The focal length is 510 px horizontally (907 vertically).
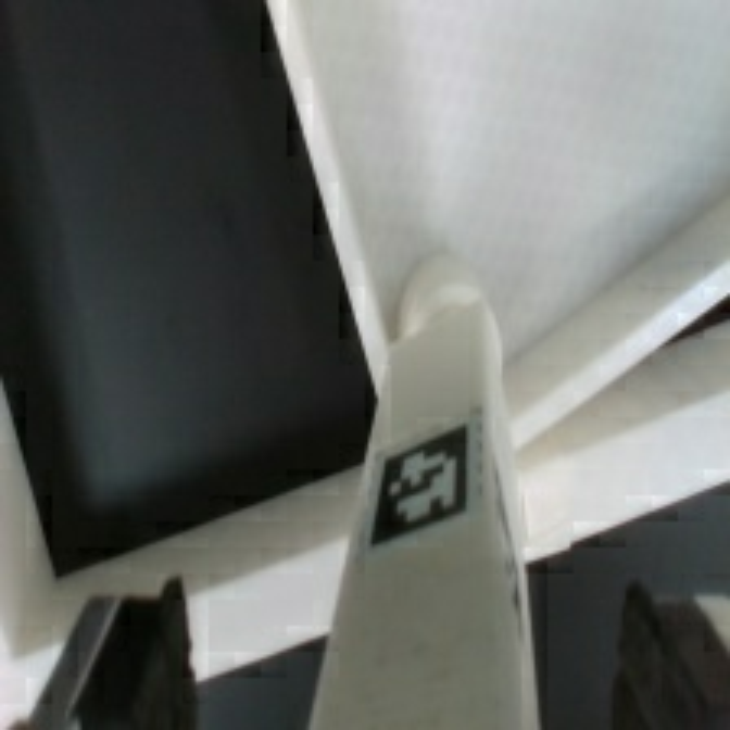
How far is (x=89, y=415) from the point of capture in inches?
7.92

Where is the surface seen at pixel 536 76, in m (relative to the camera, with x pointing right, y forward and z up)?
(0.058, 0.180, 0.055)

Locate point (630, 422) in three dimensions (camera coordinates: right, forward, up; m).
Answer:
(0.092, 0.183, -0.013)

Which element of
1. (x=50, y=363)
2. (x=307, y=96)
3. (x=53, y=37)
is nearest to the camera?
(x=307, y=96)

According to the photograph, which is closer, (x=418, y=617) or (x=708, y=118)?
(x=418, y=617)

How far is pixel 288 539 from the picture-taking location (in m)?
0.19

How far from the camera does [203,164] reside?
0.18m

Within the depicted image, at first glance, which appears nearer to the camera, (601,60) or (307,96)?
(307,96)

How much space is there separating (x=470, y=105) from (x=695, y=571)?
0.509ft

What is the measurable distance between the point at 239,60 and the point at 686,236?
6.50 inches

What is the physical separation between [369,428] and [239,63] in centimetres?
9.1

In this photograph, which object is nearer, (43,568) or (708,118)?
(708,118)

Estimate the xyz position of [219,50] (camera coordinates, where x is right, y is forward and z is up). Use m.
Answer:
(-0.052, 0.178, 0.060)

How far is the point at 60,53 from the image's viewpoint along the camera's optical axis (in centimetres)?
17.6

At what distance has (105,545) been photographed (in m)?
0.21

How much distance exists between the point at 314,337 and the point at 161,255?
0.192 ft

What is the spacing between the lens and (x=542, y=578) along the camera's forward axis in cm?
22.4

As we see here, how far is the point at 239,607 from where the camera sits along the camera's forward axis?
0.609 feet

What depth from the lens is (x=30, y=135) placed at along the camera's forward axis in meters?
0.18

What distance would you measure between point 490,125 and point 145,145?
122 mm

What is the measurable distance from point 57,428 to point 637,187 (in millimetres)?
226

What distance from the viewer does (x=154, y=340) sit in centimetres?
19.7

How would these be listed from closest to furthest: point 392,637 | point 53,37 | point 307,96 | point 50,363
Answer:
1. point 392,637
2. point 307,96
3. point 53,37
4. point 50,363
